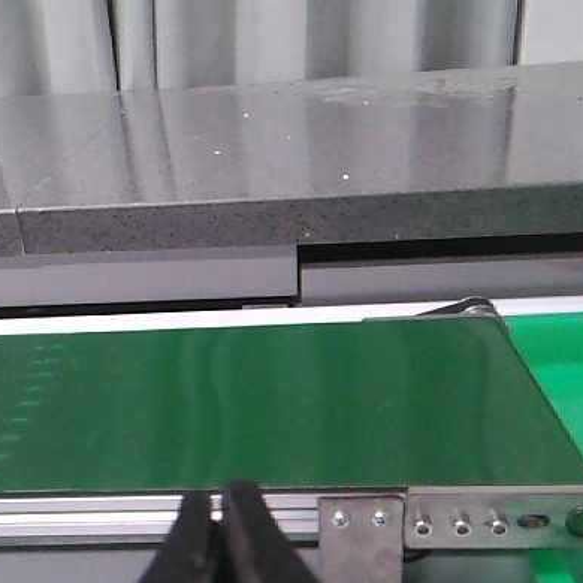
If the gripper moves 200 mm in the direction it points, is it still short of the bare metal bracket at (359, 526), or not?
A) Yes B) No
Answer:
B) No
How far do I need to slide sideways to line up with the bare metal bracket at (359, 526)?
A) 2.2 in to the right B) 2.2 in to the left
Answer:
A) 2.2 in to the right
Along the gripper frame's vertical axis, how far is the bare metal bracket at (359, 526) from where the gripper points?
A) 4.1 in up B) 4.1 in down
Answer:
B) 4.1 in down
